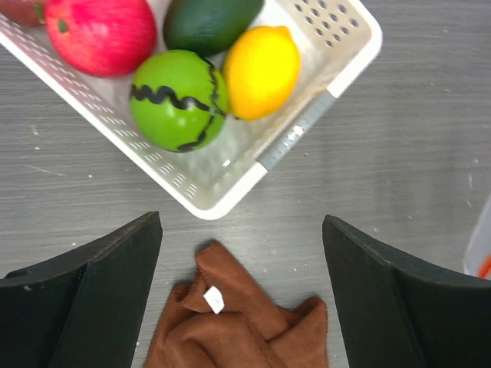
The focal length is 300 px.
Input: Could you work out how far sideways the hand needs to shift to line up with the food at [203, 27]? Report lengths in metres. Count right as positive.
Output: -0.032
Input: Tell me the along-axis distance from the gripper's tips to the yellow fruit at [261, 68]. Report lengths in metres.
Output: 0.150
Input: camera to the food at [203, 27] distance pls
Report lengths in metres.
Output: 0.240
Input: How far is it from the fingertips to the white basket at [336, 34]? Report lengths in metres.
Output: 0.203
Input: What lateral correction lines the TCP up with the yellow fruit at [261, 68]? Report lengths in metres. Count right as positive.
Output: 0.015
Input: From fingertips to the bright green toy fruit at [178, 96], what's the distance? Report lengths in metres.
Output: 0.115
